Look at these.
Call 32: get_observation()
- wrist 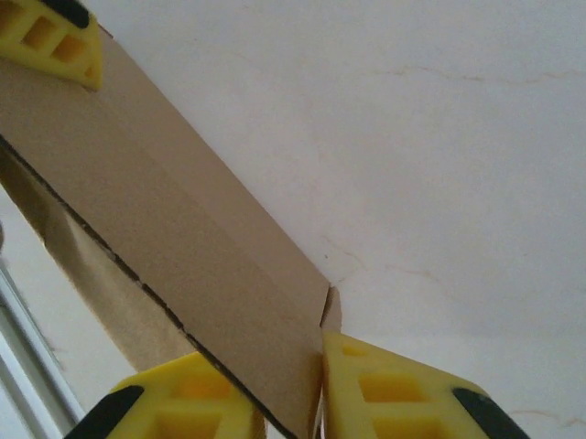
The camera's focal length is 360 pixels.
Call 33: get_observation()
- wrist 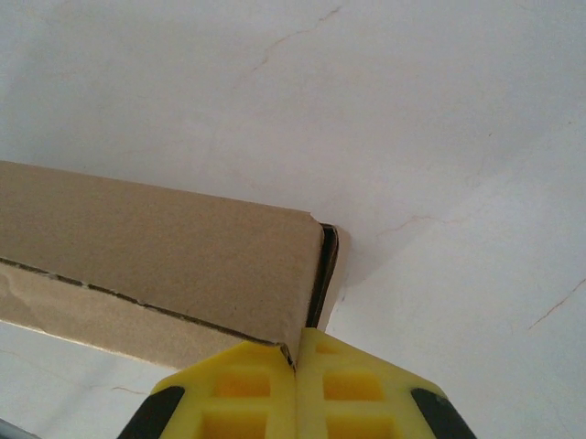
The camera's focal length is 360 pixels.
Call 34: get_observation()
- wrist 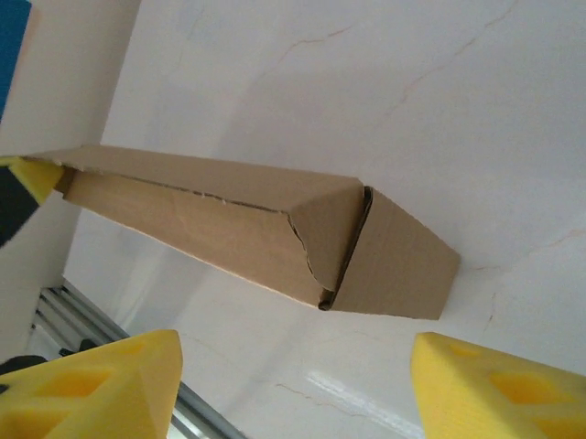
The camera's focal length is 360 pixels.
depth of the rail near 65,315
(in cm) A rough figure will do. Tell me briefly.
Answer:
It's about 62 centimetres away.
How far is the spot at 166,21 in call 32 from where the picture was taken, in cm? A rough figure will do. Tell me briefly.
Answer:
Close to 31 centimetres.
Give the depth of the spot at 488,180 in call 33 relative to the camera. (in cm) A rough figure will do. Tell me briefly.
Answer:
Its depth is about 24 centimetres.
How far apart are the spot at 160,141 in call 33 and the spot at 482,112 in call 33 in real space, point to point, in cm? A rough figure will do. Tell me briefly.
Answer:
Roughly 24 centimetres in a straight line.
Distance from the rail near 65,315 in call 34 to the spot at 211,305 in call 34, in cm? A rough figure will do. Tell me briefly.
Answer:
Around 38 centimetres.
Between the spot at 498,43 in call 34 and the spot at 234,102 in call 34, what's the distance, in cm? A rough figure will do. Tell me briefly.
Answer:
Straight line: 29 centimetres.
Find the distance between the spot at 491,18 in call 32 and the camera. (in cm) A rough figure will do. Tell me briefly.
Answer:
30 centimetres, roughly.
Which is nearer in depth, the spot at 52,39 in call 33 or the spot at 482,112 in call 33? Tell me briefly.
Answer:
The spot at 482,112 in call 33, I think.
